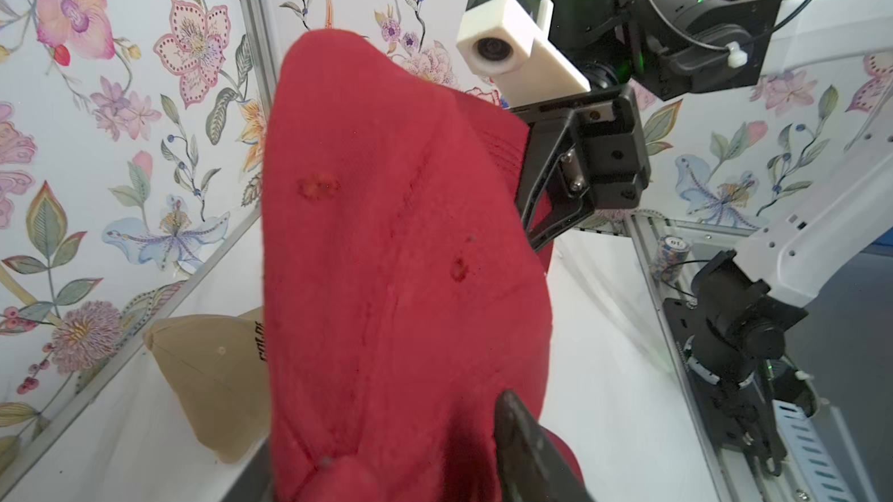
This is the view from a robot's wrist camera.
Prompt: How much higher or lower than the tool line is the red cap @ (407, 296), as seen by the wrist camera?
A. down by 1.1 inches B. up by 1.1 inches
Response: B.

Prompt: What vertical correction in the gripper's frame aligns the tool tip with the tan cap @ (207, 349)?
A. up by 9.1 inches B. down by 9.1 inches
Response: B.

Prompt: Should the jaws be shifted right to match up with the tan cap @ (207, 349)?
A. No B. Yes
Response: A.

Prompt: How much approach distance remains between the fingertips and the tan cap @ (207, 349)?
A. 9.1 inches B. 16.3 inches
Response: A.

